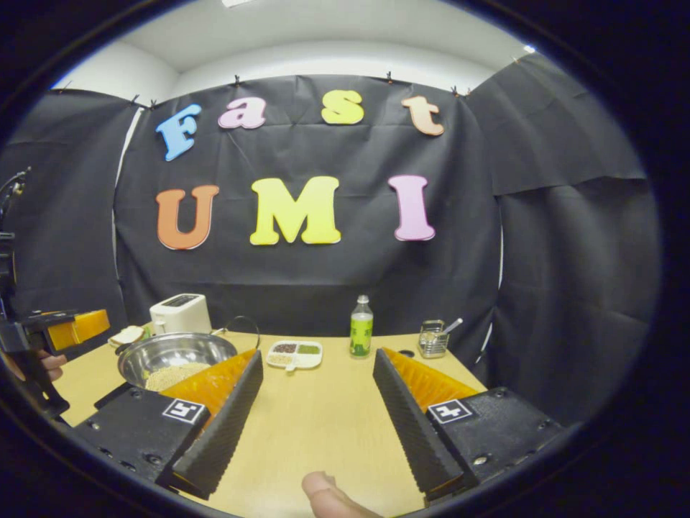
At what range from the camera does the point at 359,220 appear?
35.38 inches

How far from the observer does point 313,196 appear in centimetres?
89.5

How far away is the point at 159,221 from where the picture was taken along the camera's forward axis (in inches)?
30.29

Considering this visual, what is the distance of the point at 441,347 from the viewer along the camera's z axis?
1.960 ft

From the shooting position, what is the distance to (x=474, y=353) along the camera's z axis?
95.2 cm

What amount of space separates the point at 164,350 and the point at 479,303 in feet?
3.986

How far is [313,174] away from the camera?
0.886 metres

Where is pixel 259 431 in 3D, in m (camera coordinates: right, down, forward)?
(-0.148, 0.371, 0.297)

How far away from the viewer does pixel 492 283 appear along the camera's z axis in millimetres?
923

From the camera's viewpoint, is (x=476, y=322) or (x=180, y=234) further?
(x=476, y=322)

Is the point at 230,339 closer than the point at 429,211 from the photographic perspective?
Yes

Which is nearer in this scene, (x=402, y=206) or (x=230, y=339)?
(x=230, y=339)

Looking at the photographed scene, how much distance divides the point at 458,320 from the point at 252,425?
59.0 centimetres

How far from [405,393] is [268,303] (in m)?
0.875

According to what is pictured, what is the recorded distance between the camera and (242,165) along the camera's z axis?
84.3 cm

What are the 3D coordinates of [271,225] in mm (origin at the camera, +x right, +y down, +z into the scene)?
(-292, -154, 883)

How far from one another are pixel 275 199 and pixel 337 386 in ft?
2.583

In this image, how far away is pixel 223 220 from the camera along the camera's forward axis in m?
0.843

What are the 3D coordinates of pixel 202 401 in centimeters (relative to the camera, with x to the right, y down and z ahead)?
(-6.0, 7.2, 6.9)

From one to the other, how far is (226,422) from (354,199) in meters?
0.904

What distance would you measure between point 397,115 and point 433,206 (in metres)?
0.530

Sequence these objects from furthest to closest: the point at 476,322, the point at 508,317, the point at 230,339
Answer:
the point at 476,322 → the point at 508,317 → the point at 230,339

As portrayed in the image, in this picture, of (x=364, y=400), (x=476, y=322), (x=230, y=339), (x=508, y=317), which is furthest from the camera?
(x=476, y=322)
